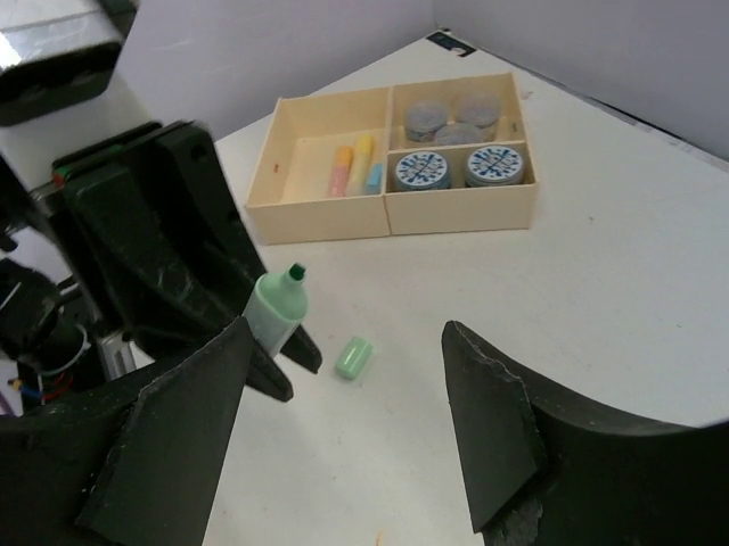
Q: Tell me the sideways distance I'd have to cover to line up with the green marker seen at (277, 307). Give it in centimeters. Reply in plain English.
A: For the fingers to line up with the green marker seen at (277, 307), the hand should shift 2.7 cm left.
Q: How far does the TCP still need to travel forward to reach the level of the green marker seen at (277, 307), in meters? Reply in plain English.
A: The gripper's remaining advance to be level with the green marker seen at (277, 307) is 0.018 m.
